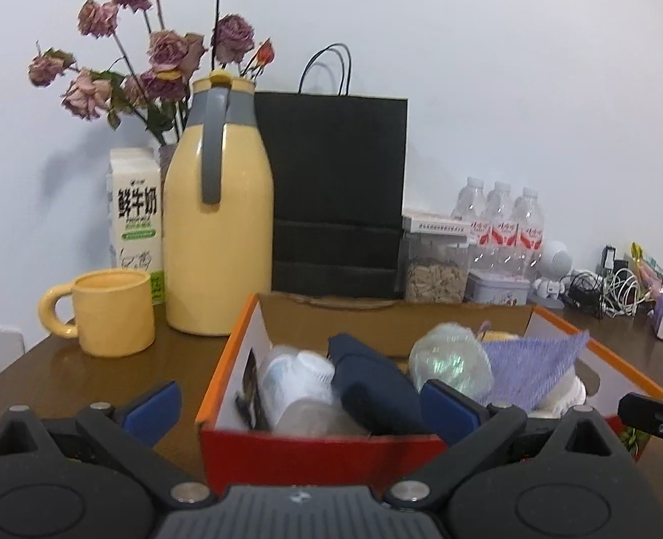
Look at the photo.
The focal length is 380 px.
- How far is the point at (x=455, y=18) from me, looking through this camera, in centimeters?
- 60.2 centimeters
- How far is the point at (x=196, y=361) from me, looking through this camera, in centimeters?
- 36.5 centimeters
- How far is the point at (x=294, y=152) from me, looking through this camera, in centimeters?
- 54.6 centimeters
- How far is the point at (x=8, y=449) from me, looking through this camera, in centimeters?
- 5.8 centimeters
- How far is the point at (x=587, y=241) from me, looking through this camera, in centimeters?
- 72.7 centimeters
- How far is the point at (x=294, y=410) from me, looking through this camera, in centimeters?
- 21.4 centimeters
